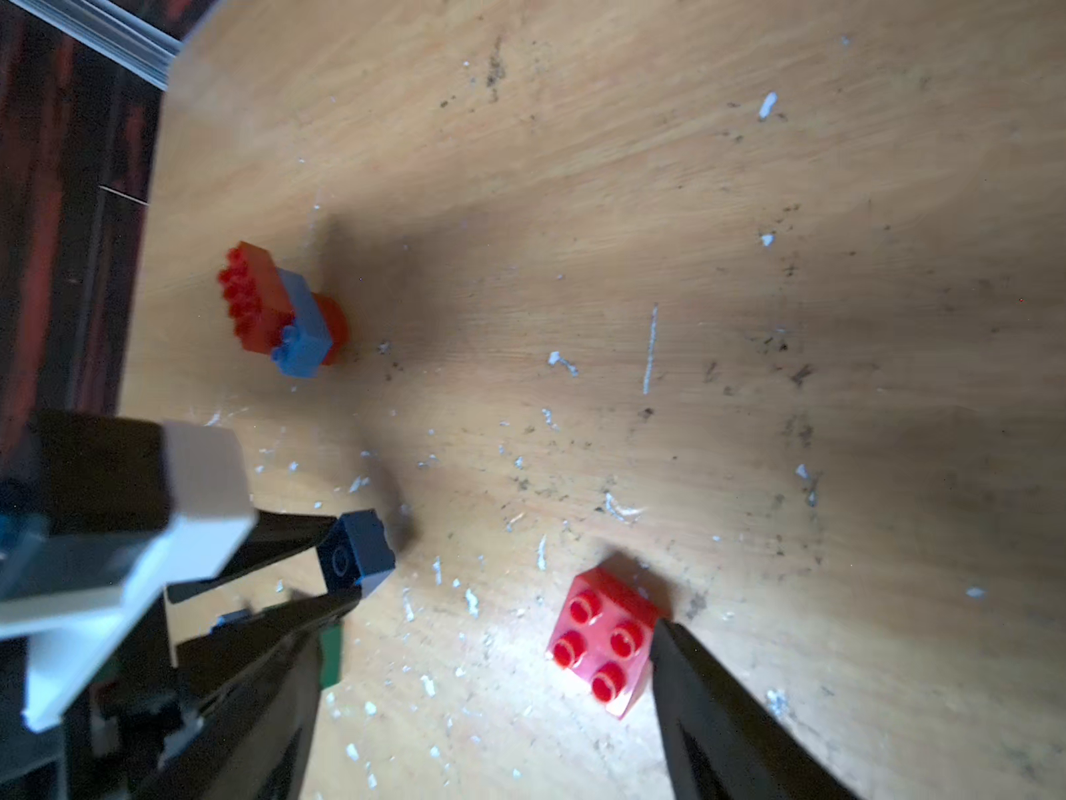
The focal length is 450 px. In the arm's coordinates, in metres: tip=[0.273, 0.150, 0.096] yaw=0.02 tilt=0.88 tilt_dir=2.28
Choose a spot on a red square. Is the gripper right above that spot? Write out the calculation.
Red square: pixel (601, 641)
Where the gripper would land: (610, 588)
Offset right in the picture ~ -0.003 m
Offset up in the picture ~ -0.015 m
Picture right, in the arm's axes = (cos(yaw), sin(yaw)) = (cos(0.02), sin(0.02)) = (1.000, 0.020)
Picture up, in the arm's axes = (-sin(yaw), cos(yaw)) = (-0.020, 1.000)
Move = offset right * picture right + offset up * picture up = -0.003 * (1.000, 0.020) + (-0.015) * (-0.020, 1.000) = (-0.003, -0.015) m
Goal = tip + move = (0.273, 0.150) + (-0.003, -0.015) = (0.270, 0.135) m
Length of the move = sqrt((-0.003)**2 + (-0.015)**2) = 0.015 m
Lined up (within 0.02 m)? 0.015 < 0.02, so yes
